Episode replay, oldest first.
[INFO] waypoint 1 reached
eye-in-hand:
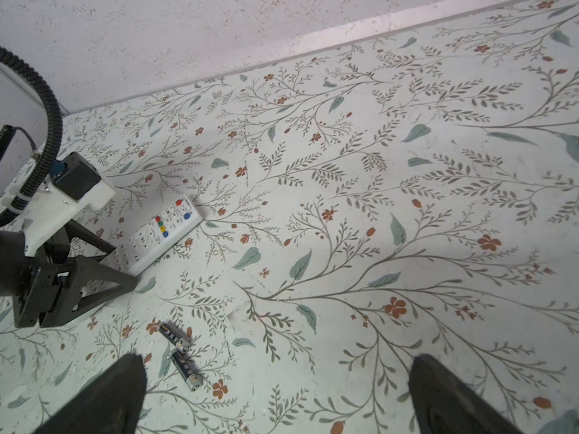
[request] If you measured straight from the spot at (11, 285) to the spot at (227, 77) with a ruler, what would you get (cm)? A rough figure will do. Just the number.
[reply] 43
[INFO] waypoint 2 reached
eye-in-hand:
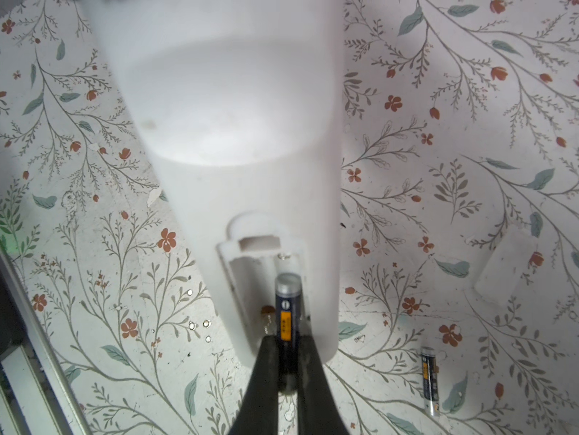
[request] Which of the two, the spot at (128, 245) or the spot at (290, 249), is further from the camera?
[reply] spot at (128, 245)
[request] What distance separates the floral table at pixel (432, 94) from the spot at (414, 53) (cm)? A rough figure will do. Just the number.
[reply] 5
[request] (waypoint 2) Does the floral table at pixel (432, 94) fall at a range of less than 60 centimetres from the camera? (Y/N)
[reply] Y
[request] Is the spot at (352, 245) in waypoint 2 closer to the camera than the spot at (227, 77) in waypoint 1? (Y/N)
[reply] Y
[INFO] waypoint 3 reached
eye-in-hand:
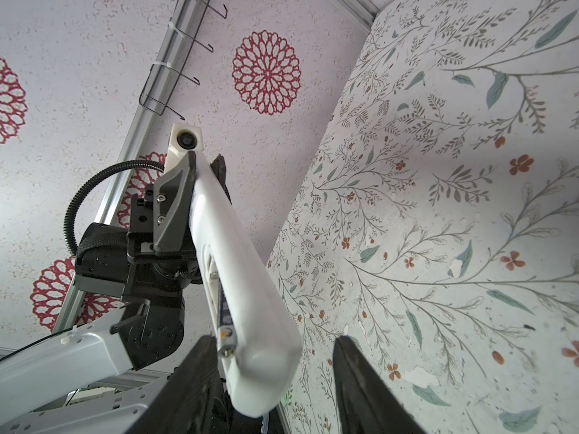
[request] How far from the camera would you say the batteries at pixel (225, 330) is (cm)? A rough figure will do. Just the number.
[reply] 10
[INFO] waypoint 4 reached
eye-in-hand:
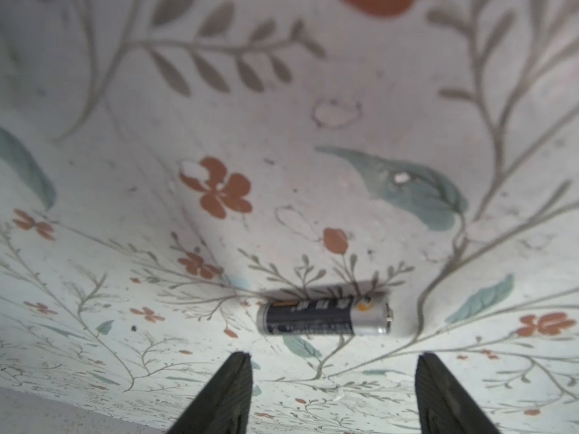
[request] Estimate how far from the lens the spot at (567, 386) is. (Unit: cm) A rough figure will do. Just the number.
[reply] 10
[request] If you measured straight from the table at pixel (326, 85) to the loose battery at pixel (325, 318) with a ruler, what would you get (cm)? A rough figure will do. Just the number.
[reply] 6
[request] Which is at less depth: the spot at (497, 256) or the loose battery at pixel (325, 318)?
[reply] spot at (497, 256)
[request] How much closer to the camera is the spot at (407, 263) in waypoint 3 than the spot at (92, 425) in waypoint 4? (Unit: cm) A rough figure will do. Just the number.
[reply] 26
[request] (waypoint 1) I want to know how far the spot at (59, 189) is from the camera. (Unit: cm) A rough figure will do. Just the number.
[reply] 25
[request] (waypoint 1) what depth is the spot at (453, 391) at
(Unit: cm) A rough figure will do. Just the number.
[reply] 8
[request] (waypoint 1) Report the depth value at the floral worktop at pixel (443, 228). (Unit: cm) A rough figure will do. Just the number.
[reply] 25
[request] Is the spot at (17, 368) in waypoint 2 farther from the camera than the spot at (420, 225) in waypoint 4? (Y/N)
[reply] Y
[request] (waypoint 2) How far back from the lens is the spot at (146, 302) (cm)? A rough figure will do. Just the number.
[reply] 22
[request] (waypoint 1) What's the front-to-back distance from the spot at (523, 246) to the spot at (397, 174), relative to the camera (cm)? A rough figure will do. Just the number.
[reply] 7
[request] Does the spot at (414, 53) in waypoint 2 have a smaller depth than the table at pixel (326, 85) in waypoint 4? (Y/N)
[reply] N
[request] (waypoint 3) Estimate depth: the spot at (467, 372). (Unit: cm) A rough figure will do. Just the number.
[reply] 20
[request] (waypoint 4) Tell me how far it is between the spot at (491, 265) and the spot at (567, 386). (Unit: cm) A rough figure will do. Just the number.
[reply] 9
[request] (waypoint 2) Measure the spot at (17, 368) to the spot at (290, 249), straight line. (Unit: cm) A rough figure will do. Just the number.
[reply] 30
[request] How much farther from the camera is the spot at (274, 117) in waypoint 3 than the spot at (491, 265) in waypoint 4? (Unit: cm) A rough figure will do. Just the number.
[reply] 54
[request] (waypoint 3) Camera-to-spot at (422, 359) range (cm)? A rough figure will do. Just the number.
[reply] 23
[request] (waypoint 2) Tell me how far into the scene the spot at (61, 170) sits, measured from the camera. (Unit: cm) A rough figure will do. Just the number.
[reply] 25
